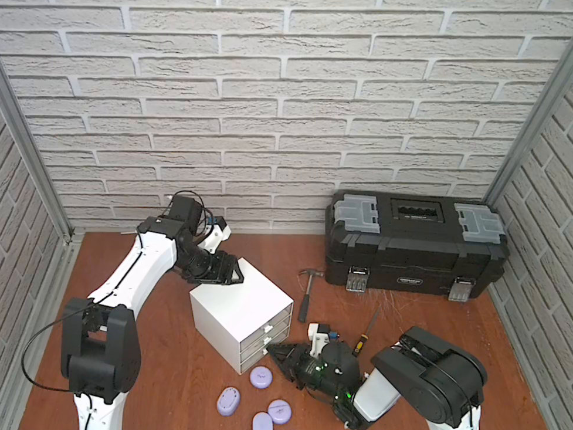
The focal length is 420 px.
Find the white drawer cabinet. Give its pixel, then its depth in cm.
(244, 320), 87.1 cm
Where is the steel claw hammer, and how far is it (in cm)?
(309, 274), 112.0 cm
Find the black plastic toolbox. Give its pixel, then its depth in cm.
(452, 247), 96.6 cm
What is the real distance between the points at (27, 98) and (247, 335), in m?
0.722
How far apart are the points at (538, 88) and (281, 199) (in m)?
0.630
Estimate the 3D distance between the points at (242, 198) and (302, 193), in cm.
16.6
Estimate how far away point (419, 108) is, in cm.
97.7
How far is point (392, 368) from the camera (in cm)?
58.9
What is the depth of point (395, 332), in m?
1.026
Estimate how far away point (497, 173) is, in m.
1.096
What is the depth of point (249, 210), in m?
1.210
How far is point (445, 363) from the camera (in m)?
0.577
